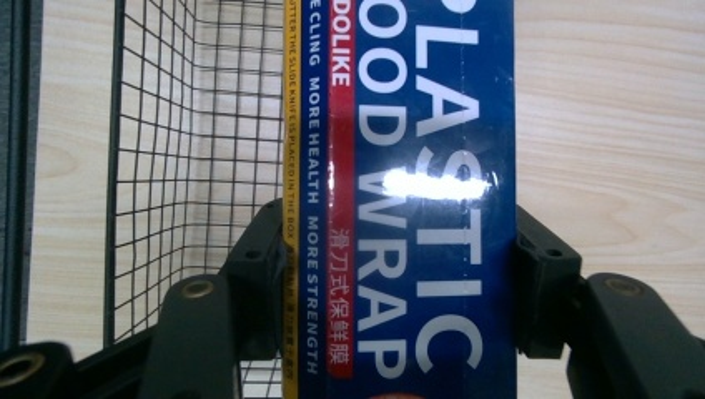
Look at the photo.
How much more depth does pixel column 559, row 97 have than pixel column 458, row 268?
Roughly 14.4 cm.
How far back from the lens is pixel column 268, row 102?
It's about 21.2 cm away.
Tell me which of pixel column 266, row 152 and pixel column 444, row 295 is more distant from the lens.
Pixel column 266, row 152, I'd say.
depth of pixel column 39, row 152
About 20.6 cm.
